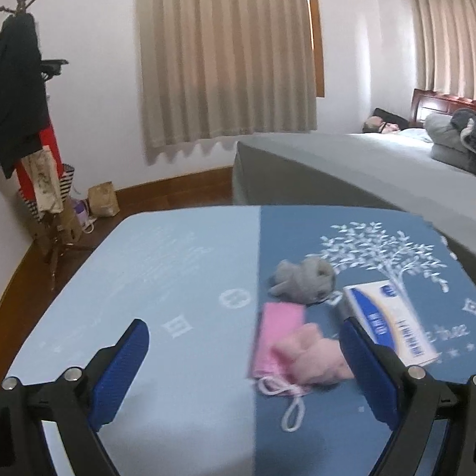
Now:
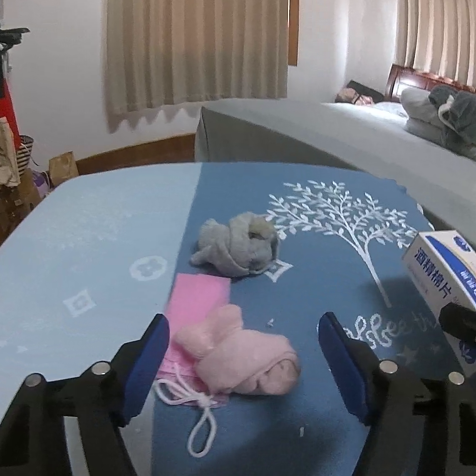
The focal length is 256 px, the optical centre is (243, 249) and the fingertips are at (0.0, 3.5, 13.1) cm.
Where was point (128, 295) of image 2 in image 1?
[221, 319]
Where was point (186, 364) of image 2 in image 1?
[283, 365]
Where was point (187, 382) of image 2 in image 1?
[283, 378]
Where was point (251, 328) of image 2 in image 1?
[326, 337]
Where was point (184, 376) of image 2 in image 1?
[281, 374]
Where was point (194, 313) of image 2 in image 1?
[284, 330]
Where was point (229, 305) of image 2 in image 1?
[309, 323]
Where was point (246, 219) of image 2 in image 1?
[315, 261]
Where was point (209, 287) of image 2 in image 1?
[291, 312]
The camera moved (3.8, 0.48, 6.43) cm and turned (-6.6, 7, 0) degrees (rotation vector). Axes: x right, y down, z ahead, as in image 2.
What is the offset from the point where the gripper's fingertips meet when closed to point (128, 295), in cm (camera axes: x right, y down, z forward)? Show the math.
Same point in image 1: (221, 319)
Lens distortion: too large to triangulate
Depth ≈ 18.4 cm
Right of the camera ≈ -9.0 cm
Down from the camera ≈ 3.6 cm
Offset = (right, down, depth) − fingertips = (-9.0, 3.6, 18.4) − (0.0, 3.5, 13.1) = (-9.0, 0.1, 5.3) cm
Between the fingers? no
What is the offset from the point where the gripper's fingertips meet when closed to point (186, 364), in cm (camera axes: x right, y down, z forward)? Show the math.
Same point in image 1: (283, 365)
Lens distortion: too large to triangulate
Depth ≈ 12.6 cm
Right of the camera ≈ -3.1 cm
Down from the camera ≈ 6.2 cm
Offset = (right, down, depth) − fingertips = (-3.1, 6.2, 12.6) − (0.0, 3.5, 13.1) = (-3.1, 2.7, -0.5) cm
Between the fingers? no
